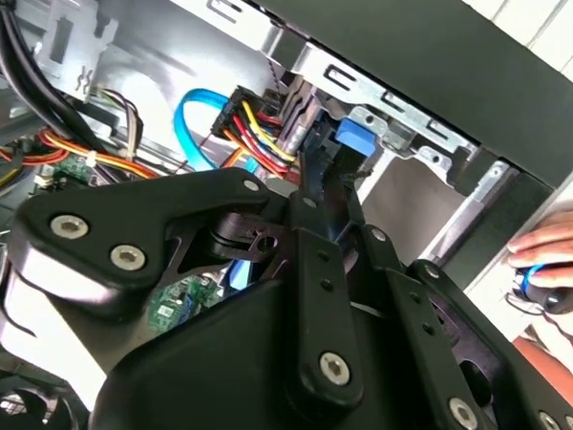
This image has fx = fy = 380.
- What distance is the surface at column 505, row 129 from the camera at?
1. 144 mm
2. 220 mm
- 1.
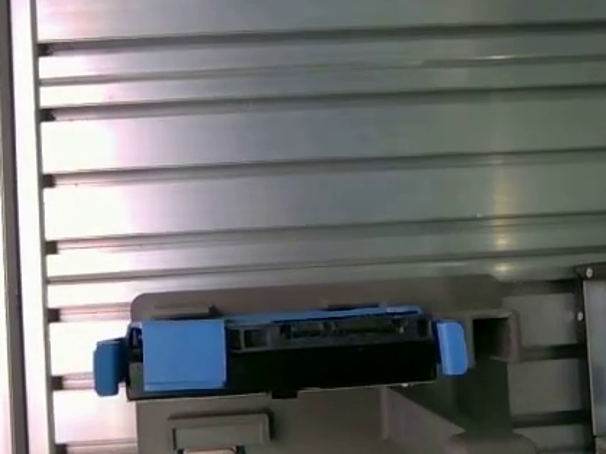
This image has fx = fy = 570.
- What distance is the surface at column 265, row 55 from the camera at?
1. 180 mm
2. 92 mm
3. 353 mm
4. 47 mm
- 3.
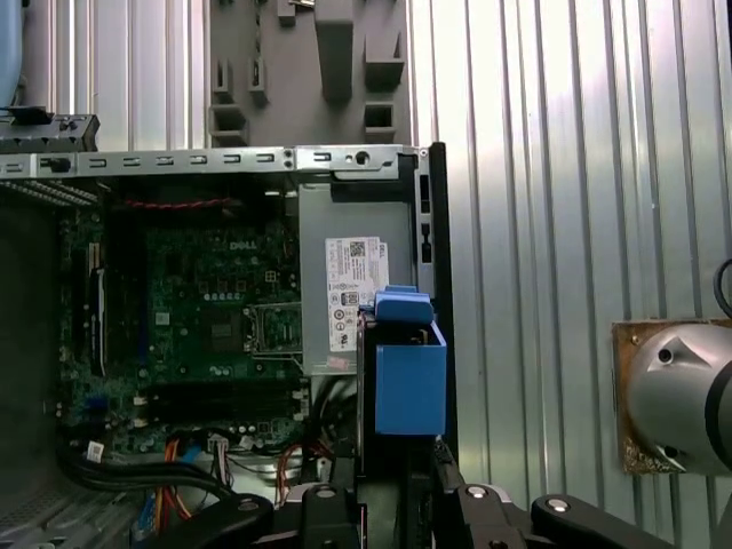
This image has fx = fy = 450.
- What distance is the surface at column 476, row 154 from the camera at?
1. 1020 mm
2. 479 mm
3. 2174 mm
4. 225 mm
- 2.
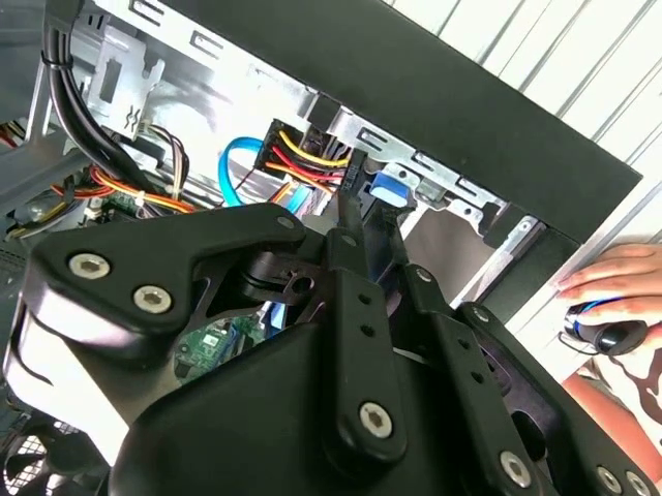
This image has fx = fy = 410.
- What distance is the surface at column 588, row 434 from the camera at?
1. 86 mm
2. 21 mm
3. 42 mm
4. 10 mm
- 1.
